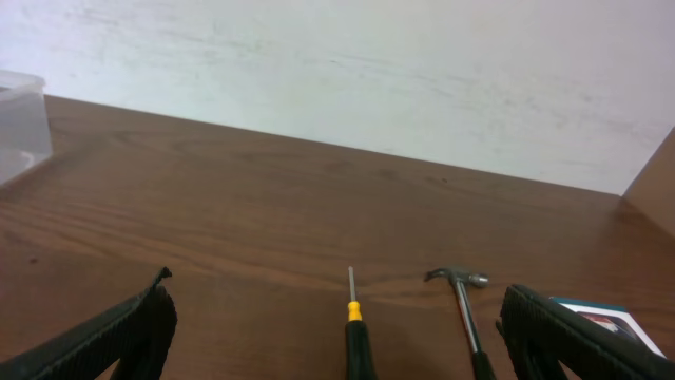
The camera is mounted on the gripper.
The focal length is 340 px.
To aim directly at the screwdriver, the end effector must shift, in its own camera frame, down.
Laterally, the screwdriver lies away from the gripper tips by 1.8 centimetres to the right.
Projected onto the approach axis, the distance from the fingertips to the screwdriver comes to 10.1 centimetres.
